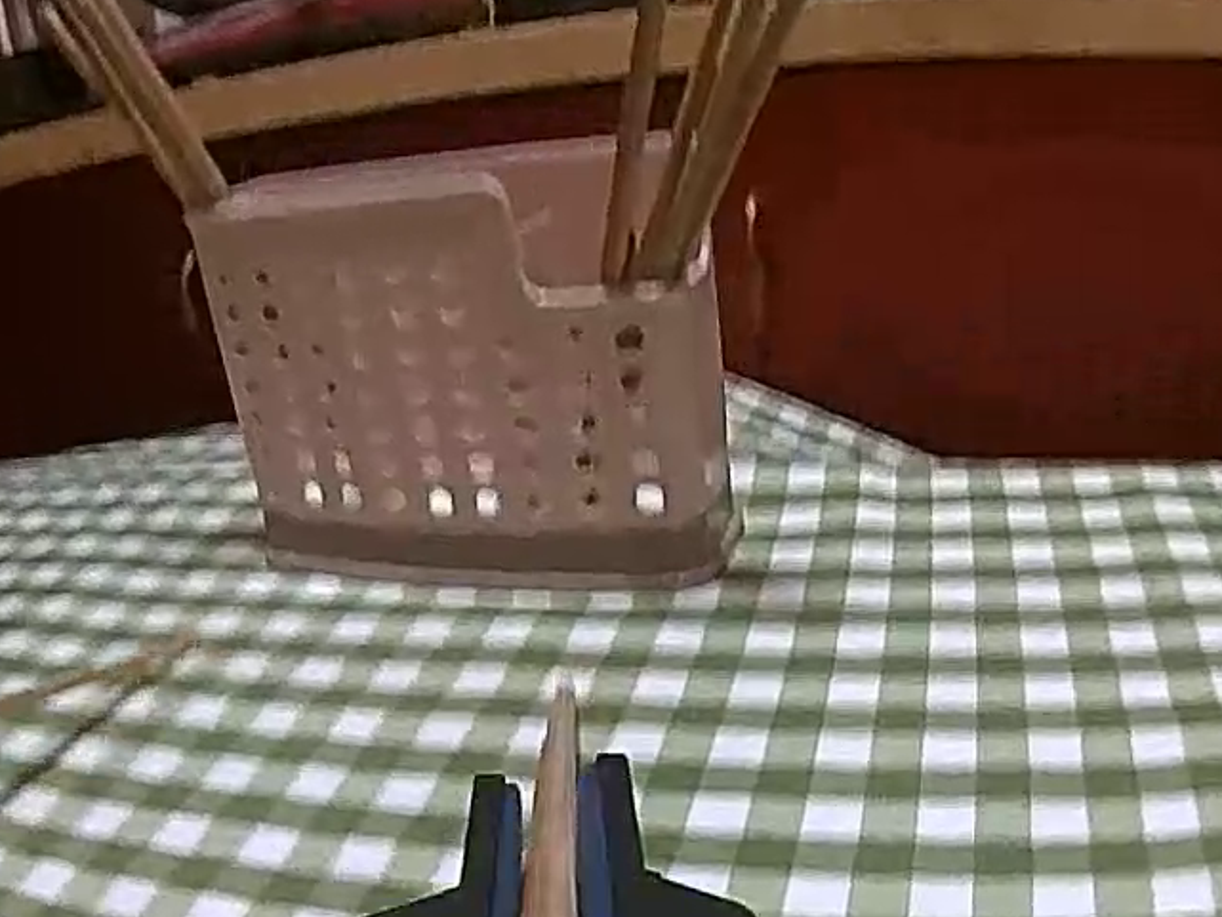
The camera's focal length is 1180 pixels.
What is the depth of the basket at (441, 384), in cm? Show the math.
True size ≈ 14.9 cm
Edge pixels: (445, 155), (481, 579)
Size in the image = √((481 - 445)² + (579 - 155)²) = 426 px
Distance = focal length × true size / size in the image = 1180 × 14.9 / 426 = 41.3 cm
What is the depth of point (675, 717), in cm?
33.3
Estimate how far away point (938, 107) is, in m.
0.633
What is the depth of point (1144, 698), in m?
0.299
